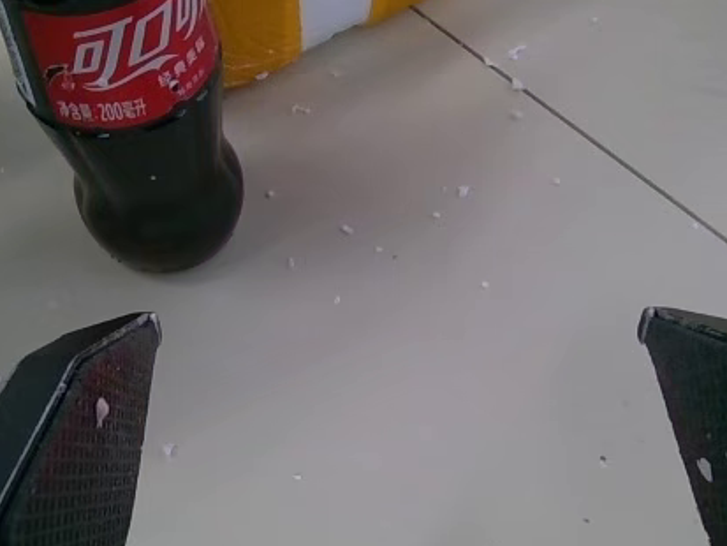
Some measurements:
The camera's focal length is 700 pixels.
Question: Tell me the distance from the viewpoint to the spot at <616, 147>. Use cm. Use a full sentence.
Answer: From the lens, the spot at <616, 147> is about 29.7 cm away.

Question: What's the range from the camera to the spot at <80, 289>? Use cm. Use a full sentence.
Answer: From the lens, the spot at <80, 289> is about 23.9 cm away.

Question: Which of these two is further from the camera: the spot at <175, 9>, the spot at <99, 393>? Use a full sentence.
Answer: Seen from the camera, of the spot at <175, 9> and the spot at <99, 393> the further one is the spot at <175, 9>.

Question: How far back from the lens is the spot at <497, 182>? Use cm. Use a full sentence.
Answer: In camera coordinates, the spot at <497, 182> has a depth of 28.3 cm.

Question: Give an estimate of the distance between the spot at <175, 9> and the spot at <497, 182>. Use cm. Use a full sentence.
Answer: As the crow flies, the spot at <175, 9> to the spot at <497, 182> is 15.6 cm.

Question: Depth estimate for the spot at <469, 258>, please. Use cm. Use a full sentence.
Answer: The distance from the camera to the spot at <469, 258> is 26.2 cm.

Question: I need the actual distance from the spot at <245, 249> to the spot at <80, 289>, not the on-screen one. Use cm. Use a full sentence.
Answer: Between the spot at <245, 249> and the spot at <80, 289>, the distance is 6.1 cm.

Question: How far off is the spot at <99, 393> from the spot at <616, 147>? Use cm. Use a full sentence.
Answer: The spot at <99, 393> lies at a distance from the spot at <616, 147> of about 26.7 cm.

